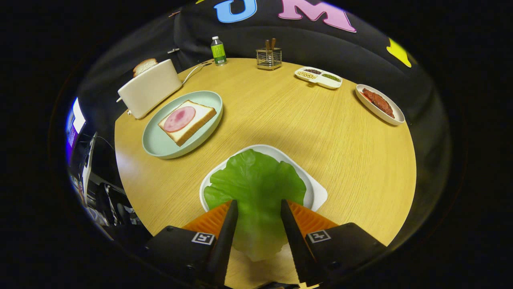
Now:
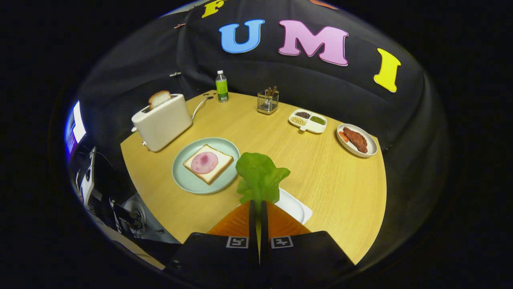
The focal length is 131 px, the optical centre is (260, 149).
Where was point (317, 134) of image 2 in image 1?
[331, 90]
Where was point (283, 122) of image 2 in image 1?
[288, 76]
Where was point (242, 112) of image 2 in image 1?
[240, 71]
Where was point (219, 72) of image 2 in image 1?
[214, 38]
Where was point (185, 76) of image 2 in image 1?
[184, 51]
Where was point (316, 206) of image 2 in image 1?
[335, 183]
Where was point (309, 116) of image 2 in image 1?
[320, 73]
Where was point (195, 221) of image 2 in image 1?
[158, 195]
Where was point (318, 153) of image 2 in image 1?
[335, 109]
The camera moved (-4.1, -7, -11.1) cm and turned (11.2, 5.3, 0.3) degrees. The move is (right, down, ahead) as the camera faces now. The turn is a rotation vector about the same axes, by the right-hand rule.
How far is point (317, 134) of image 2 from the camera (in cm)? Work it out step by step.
Same point in image 1: (331, 90)
Lens distortion: too large to triangulate
Depth by eye ~ 47.9 cm
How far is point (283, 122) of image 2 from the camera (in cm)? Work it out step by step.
Same point in image 1: (288, 76)
Lens distortion: too large to triangulate
Depth by eye ~ 54.3 cm
